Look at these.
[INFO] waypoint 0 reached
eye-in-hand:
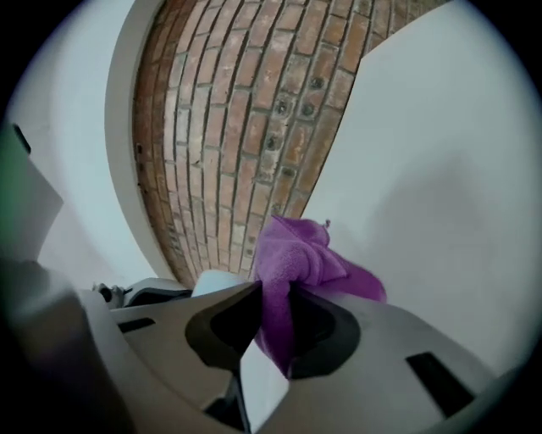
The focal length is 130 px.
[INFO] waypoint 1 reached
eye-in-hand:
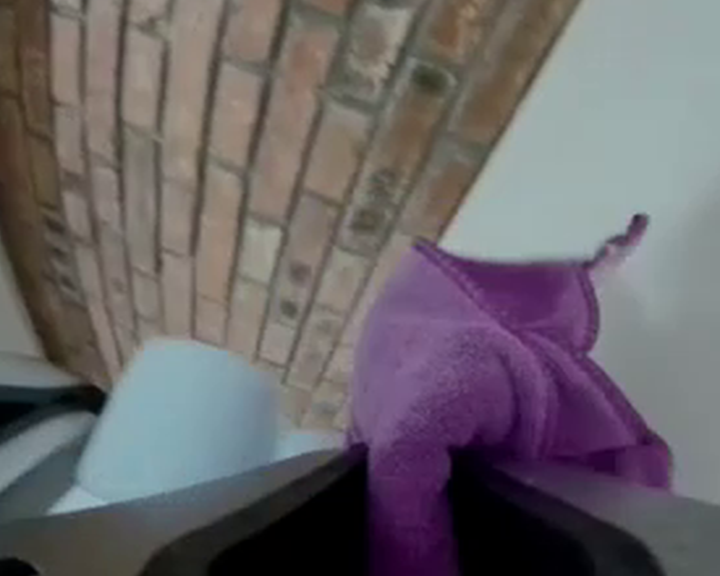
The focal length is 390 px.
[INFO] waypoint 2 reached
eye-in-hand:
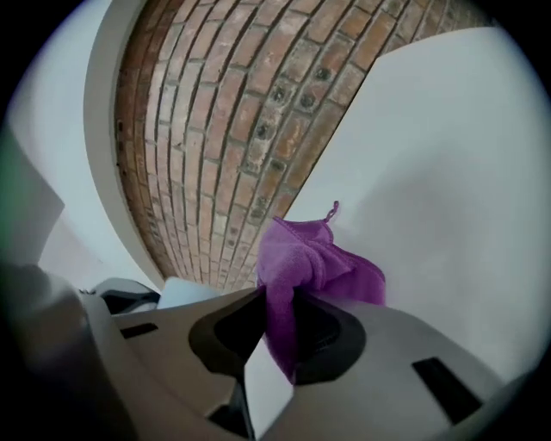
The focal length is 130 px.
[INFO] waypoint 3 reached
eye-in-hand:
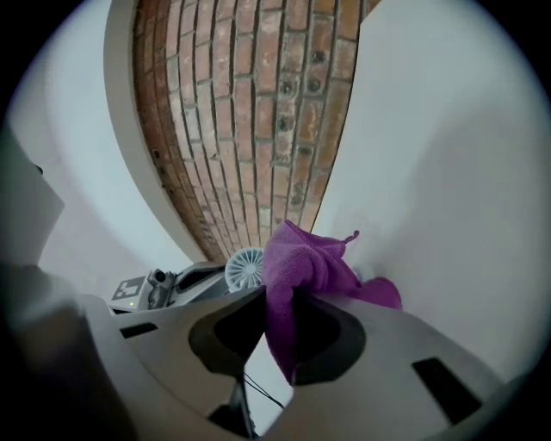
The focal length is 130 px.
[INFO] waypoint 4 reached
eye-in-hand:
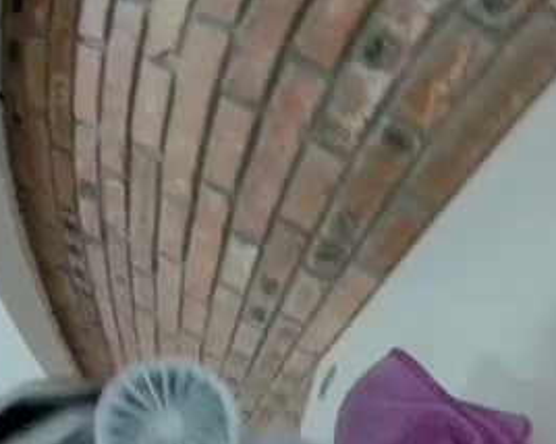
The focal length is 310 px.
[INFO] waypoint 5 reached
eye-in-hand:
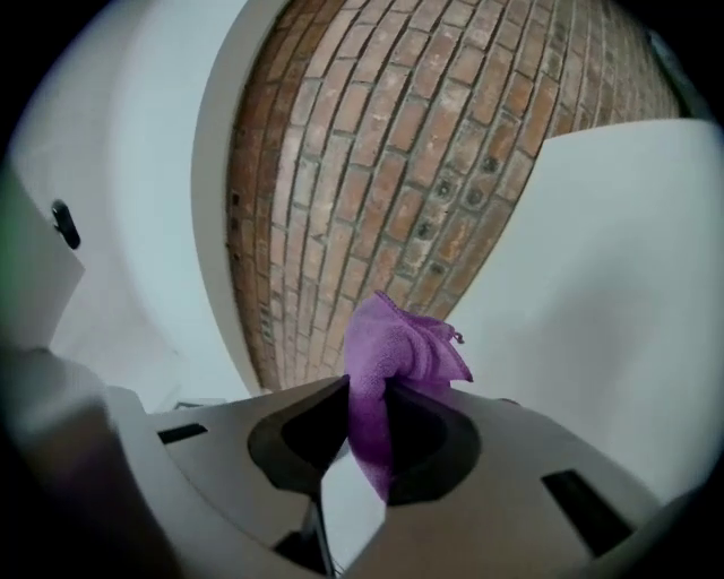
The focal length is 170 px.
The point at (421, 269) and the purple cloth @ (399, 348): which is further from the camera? the point at (421, 269)
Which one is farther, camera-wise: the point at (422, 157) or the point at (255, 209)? the point at (255, 209)
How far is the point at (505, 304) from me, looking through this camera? approx. 25.0cm
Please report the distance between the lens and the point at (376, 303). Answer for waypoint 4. approx. 42.7cm
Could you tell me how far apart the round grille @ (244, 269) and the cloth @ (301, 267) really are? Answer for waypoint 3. approx. 6.9cm
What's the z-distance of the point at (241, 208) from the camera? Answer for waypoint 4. approx. 47.2cm
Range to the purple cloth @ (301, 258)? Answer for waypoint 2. approx. 10.0cm
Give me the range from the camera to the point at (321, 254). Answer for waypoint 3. approx. 10.4cm
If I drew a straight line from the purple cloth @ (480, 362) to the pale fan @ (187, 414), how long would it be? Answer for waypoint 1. approx. 8.6cm
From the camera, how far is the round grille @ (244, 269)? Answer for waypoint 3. approx. 13.6cm
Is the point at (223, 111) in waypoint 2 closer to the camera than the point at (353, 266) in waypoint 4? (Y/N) Y
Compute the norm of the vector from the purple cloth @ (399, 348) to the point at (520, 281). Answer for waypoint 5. approx. 27.6cm
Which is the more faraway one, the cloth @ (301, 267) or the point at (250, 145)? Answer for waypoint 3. the point at (250, 145)
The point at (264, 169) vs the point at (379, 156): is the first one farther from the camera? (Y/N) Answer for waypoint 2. Y
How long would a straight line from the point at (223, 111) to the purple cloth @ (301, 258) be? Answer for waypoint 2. approx. 35.9cm
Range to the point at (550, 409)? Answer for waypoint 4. approx. 9.8cm
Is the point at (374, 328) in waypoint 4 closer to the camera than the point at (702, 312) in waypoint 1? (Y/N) N
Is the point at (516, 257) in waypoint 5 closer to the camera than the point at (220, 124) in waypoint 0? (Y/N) Y
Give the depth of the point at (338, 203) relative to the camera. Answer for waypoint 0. approx. 24.1cm
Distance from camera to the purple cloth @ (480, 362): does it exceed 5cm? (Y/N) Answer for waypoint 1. Y
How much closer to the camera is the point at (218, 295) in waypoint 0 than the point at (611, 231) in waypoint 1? 11.3cm
